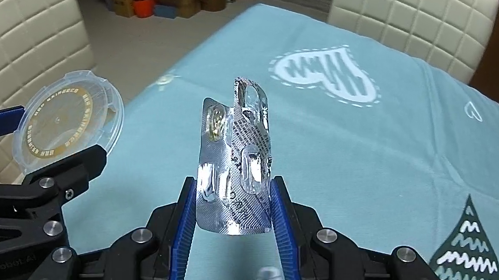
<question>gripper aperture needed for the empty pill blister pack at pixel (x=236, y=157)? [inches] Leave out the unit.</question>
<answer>1.3</answer>
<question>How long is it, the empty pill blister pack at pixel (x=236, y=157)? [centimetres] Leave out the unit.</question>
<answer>5.9</answer>
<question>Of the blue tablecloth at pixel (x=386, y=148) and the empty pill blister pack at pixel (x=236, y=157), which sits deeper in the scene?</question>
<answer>blue tablecloth</answer>
